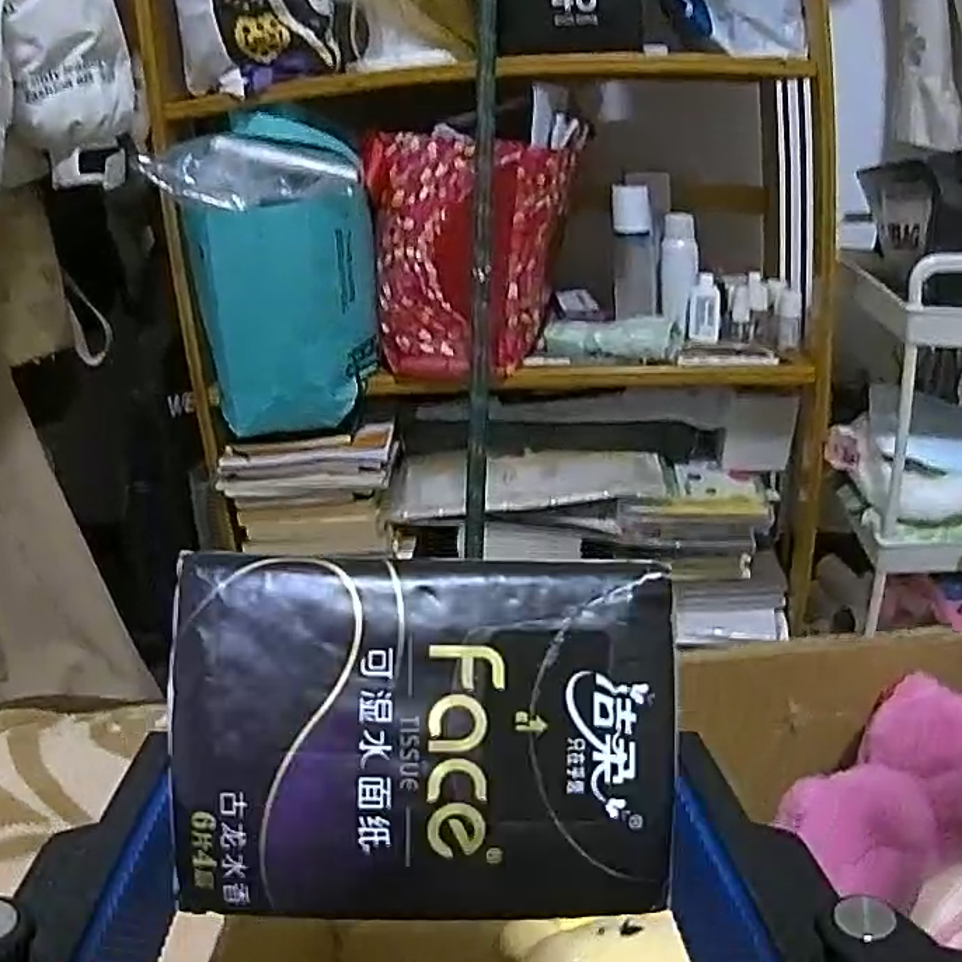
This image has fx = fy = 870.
> From which side of the photo should a sideways-moving cover start so that the pink plush stays visible longer than the black tissue pack, left or right?
left
> Someone ordered these by distance from the lens, farthest first: the black tissue pack, then the pink plush. Is that wrong or correct?
wrong
> To group a napkin with the pink plush, which side of the photo, right or left, should it be placed on?
right
> To stretch a string straight from the camera to one object, which needs the longer string, the pink plush or the black tissue pack?
the pink plush
